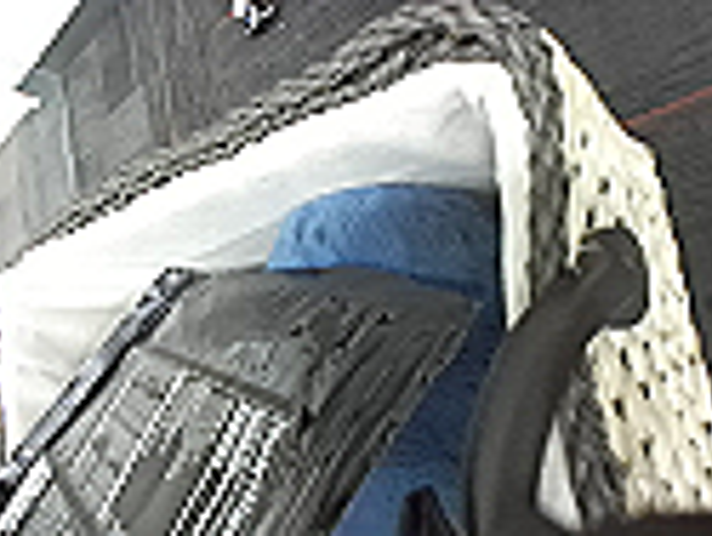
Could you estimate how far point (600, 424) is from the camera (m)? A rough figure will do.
Close to 0.12 m.

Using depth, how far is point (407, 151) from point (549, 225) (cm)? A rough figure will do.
Estimated: 8 cm.

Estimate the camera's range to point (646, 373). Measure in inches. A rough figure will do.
6 in.

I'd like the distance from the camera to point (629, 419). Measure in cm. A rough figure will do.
Close to 14 cm.

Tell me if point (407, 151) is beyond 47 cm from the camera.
nope

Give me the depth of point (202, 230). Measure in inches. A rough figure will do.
That's 10 in.

